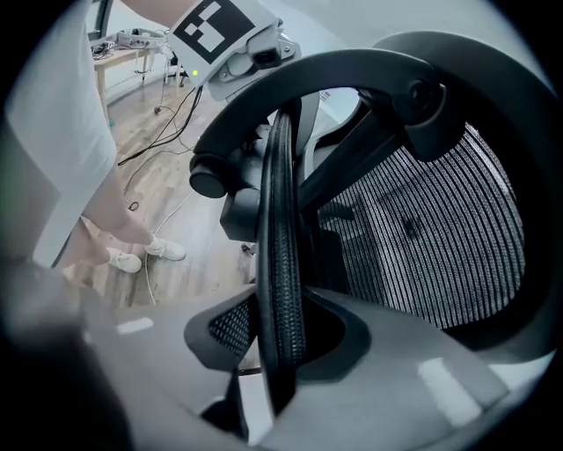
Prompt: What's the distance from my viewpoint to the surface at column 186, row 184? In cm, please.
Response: 92.5 centimeters

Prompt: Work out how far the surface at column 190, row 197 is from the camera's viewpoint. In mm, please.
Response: 913 millimeters

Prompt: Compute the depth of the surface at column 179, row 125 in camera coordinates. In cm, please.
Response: 105.6 centimeters

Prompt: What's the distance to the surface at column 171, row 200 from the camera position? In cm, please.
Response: 81.7 centimeters

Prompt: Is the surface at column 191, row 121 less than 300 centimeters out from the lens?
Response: yes

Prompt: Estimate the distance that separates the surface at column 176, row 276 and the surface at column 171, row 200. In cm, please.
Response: 55.1 centimeters

